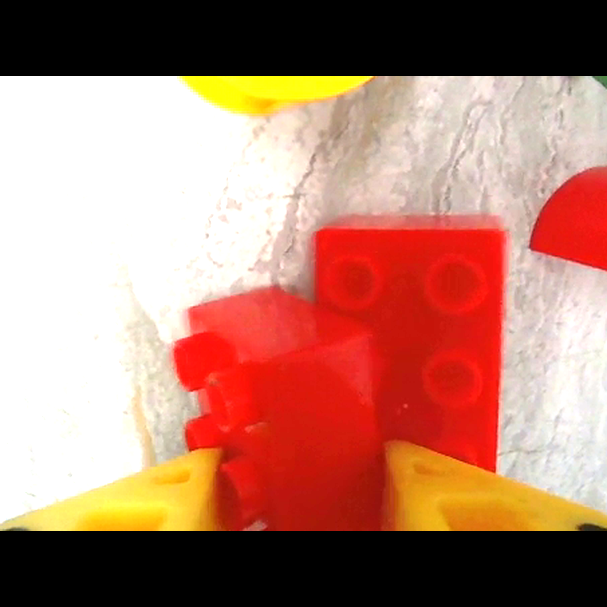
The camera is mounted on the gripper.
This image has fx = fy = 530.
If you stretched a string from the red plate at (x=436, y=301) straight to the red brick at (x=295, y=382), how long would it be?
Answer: About 3.4cm.
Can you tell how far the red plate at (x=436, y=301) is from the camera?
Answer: It's about 9.5cm away.
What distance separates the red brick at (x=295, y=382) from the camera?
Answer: Its depth is about 7.5cm.
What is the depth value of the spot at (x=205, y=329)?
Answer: Maybe 9.2cm.
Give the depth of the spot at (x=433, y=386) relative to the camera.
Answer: Its depth is about 9.9cm.
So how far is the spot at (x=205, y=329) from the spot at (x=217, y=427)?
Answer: They're about 1.8cm apart.
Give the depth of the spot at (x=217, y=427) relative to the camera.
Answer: Roughly 8.4cm from the viewpoint.
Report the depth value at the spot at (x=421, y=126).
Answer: Its depth is about 10.5cm.
